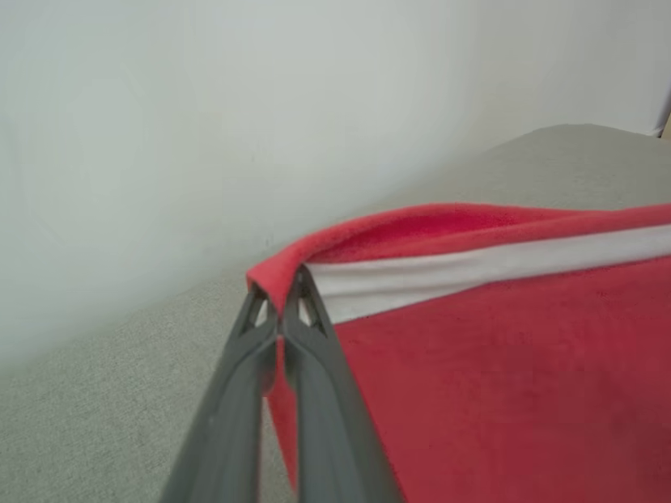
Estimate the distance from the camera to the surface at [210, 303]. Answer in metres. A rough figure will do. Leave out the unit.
0.31

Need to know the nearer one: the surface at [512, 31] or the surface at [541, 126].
surface at [512, 31]

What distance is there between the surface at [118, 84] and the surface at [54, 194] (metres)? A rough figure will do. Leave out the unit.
0.12

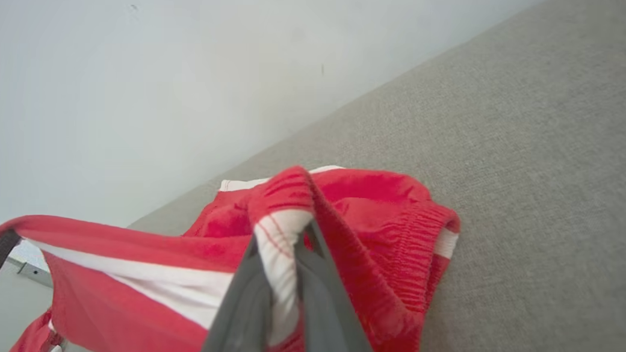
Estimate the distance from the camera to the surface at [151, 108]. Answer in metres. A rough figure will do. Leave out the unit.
0.53

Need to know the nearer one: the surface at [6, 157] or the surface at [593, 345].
surface at [593, 345]

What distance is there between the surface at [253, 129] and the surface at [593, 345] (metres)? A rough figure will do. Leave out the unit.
0.51

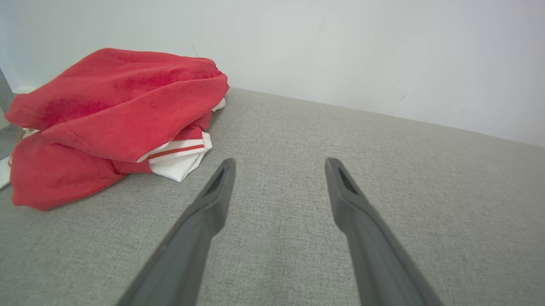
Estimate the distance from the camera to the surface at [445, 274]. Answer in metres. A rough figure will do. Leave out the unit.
0.18

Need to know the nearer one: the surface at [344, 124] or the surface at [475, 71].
surface at [344, 124]

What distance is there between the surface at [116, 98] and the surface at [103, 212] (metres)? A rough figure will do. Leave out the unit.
0.10

